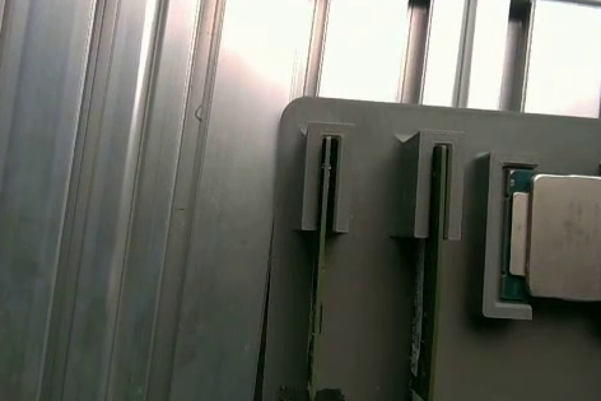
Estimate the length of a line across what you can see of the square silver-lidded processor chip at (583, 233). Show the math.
Physical span ≈ 4.3 cm
Edge pixels: (580, 301), (586, 176)
Span in the image = √((586 - 580)² + (301 - 176)²) = 125 px
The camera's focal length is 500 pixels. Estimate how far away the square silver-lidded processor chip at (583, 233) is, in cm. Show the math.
Distance = focal length · physical span / span in the image = 500 · 4.3 / 125 = 17.2 cm
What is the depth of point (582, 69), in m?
0.195
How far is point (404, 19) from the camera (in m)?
0.194
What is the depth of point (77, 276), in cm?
18.7
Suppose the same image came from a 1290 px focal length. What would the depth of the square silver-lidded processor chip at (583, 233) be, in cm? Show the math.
Distance = focal length · physical span / span in the image = 1290 · 4.3 / 125 = 44.4 cm
